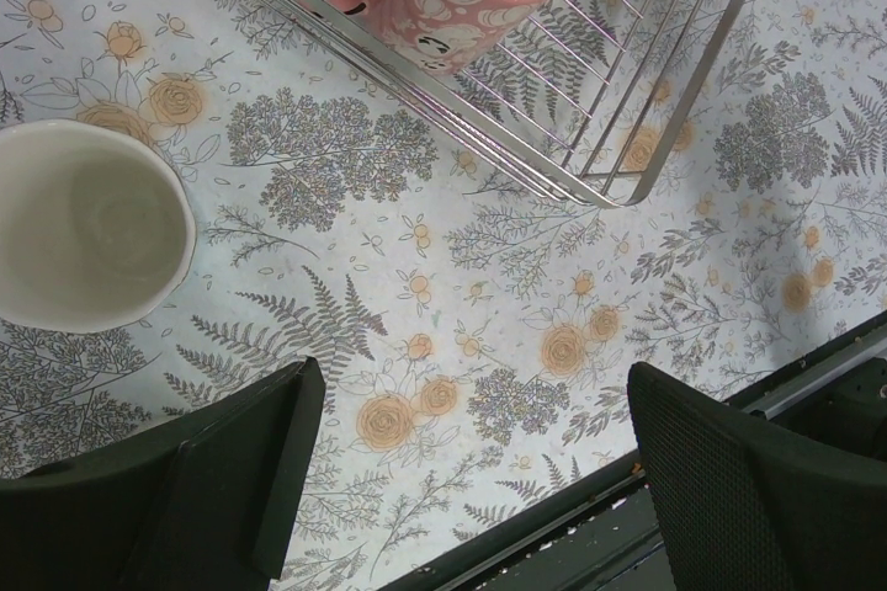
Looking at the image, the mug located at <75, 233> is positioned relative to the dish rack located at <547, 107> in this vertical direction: down.
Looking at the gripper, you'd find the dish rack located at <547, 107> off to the right in this shot.
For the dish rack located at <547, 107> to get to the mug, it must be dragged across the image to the left.
